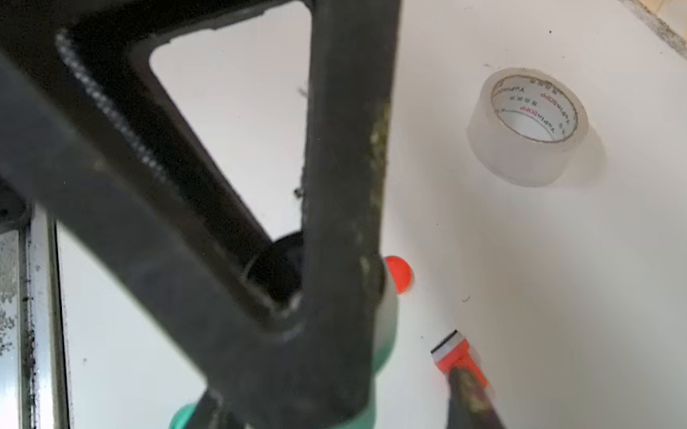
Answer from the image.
How far is the point at (457, 245) from where the picture was taken? Measure in cm. No need to be exact.
43 cm
What's the straight distance from the point at (457, 245) over to the point at (682, 284)? Measure in cm. No need to be exact.
18 cm
Estimate the distance that separates the point at (221, 381) and the point at (98, 355). Measure in cm. No need to be exact.
33 cm
What's the camera's distance to the point at (221, 381)? Measure in cm. No need to be exact.
8 cm
What's the distance to the point at (682, 284) from the camera position? Measure in cm. No need to be exact.
44 cm
Is the point at (675, 403) set back farther from the camera than the point at (656, 59)? Yes or no?
no
